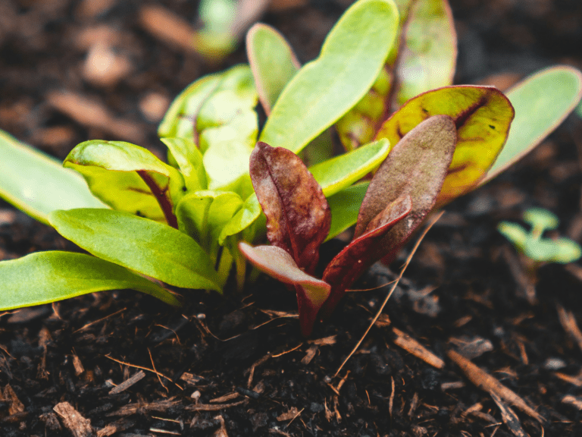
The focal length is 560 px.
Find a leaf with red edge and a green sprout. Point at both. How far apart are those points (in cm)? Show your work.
Leaf with red edge: pixel (410, 177), depth ≈ 8.7 cm
Green sprout: pixel (536, 240), depth ≈ 11.9 cm
Offset in the image plane ≈ 3.8 cm
Depth offset = 11.9 − 8.7 = 3.2 cm
Total distance = √(offset in the image plane² + depth offset²) = √(3.8² + 3.2²) = 5.0 cm
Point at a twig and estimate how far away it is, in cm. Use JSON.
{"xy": [391, 290], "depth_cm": 10.4}
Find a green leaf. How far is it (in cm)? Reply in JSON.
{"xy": [45, 281], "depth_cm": 9.1}
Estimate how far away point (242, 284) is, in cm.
10.7
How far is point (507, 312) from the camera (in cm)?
12.1
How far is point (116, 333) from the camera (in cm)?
10.3
